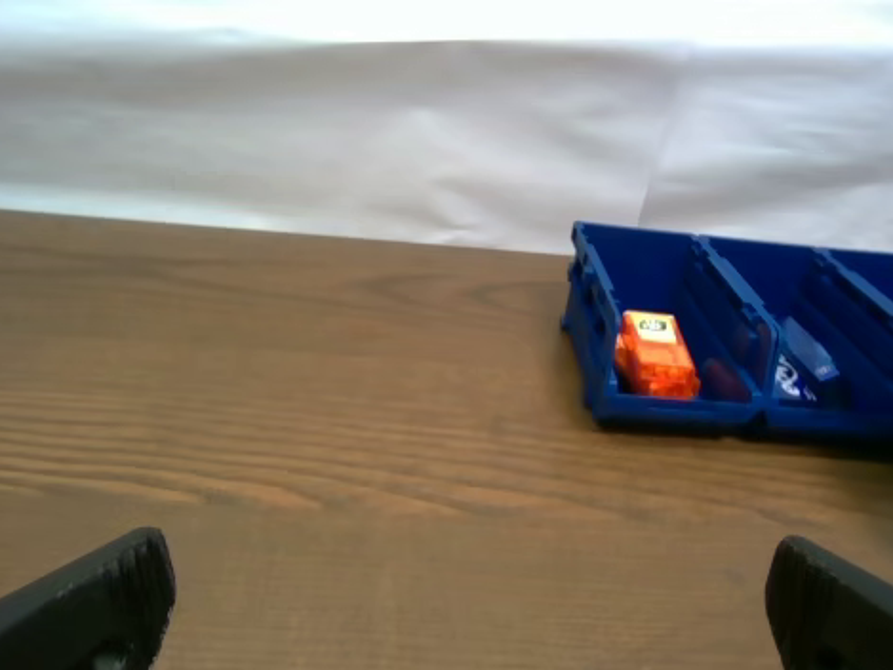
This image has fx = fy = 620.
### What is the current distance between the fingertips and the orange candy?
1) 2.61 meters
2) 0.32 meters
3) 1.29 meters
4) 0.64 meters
2

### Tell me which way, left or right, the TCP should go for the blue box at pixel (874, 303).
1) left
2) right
2

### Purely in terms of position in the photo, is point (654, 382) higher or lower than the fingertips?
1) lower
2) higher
2

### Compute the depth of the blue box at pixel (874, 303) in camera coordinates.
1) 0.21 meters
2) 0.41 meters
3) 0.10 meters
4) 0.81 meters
2

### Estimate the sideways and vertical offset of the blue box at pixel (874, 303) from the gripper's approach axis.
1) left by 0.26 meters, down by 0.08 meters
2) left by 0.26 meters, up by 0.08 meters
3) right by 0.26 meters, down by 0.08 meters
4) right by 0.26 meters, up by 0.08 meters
3

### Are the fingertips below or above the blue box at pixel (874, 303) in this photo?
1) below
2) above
1

